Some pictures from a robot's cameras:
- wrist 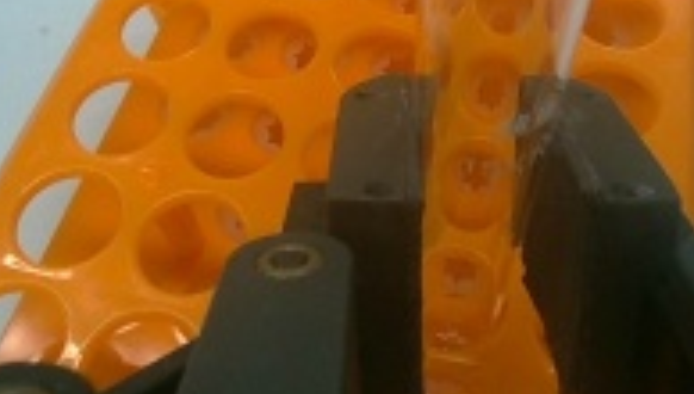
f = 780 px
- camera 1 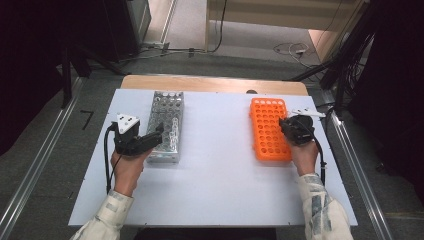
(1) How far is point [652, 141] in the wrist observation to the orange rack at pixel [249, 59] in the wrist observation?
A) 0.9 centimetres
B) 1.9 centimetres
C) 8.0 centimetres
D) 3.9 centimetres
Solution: C)
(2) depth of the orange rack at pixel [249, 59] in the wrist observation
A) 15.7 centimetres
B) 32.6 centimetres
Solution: A)
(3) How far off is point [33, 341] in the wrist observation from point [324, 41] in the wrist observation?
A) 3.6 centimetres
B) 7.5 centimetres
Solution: B)
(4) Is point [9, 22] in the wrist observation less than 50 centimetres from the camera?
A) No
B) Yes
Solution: B)
